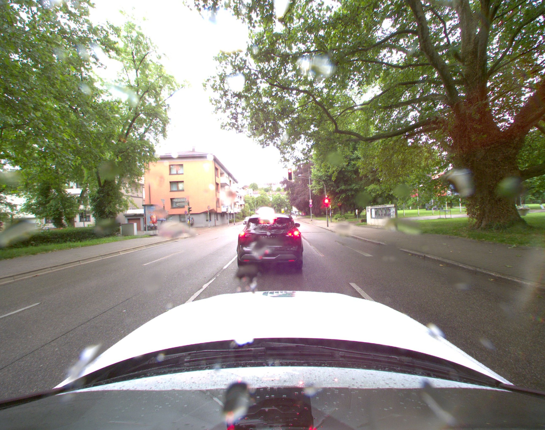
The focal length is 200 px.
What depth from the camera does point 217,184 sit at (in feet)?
126

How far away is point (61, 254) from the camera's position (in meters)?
9.44

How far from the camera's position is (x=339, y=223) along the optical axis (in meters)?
27.4

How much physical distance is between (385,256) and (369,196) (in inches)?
1020

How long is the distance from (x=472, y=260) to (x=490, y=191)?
609 centimetres

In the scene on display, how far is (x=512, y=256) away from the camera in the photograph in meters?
5.63

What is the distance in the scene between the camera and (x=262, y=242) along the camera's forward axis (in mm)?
5257

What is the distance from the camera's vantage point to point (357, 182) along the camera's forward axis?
31602mm

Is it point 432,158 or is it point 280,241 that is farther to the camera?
point 432,158

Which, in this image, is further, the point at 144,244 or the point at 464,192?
the point at 144,244

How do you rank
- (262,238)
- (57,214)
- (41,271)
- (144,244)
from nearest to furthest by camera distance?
(262,238), (41,271), (144,244), (57,214)

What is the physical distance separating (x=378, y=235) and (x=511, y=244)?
5.63 meters

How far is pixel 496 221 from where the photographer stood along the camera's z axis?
30.4 ft

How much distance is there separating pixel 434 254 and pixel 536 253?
7.97 ft

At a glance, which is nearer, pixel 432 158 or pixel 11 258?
pixel 11 258

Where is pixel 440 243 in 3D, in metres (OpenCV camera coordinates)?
(6.71, 1.18, 8.35)

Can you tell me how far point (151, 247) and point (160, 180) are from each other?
25.0 meters

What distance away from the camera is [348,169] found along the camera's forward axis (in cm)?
3100

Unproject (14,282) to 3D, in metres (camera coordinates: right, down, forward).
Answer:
(-7.67, 2.00, 5.98)

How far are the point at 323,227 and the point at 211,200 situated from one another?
64.9 ft

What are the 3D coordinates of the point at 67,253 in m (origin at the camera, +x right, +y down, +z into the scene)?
(-10.01, 1.88, 9.80)

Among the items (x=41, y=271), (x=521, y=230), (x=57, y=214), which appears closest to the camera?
(x=41, y=271)

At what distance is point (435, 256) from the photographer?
642 centimetres
